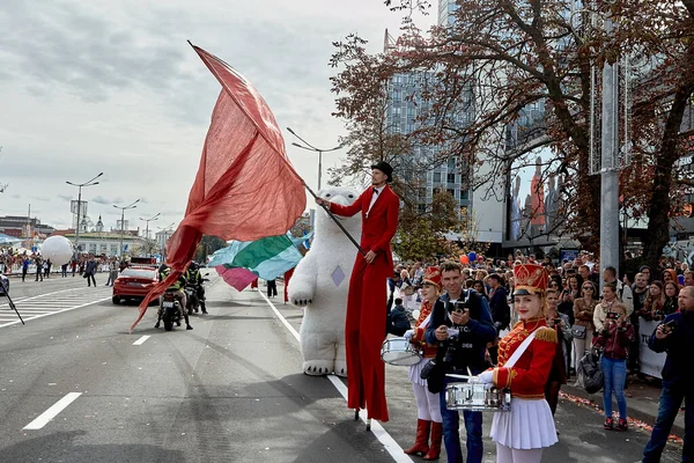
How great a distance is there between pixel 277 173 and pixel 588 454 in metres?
4.24

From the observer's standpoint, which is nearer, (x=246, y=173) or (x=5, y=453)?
(x=5, y=453)

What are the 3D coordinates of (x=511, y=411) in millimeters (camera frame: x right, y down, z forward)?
(1005, 1097, 4141)

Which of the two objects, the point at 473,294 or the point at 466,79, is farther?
the point at 466,79

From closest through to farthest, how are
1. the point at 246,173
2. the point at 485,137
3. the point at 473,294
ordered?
the point at 473,294 → the point at 246,173 → the point at 485,137

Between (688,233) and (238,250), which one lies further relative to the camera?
(688,233)

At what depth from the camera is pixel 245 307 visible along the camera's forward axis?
83.9 feet

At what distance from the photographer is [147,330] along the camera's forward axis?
1591 centimetres

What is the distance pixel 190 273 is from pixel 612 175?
12.2m

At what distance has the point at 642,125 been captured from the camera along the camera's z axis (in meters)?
12.4

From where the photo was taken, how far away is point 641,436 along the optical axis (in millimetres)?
7402

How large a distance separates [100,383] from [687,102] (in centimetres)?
1115

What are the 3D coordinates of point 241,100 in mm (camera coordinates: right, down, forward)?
(-1107, -1373, 7102)

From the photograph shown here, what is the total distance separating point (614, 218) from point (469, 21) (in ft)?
15.7

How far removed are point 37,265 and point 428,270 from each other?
44.9m

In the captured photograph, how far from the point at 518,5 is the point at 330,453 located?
10.9m

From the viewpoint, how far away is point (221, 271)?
1906 cm

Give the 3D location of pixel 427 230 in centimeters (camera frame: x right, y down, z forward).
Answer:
(332, -2, 2803)

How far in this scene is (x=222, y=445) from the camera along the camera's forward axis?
6.09m

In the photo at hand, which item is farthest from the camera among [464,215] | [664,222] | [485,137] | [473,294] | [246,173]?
[464,215]

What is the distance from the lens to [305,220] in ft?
210

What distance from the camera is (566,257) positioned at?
29.8 metres

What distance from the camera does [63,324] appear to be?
1631 cm
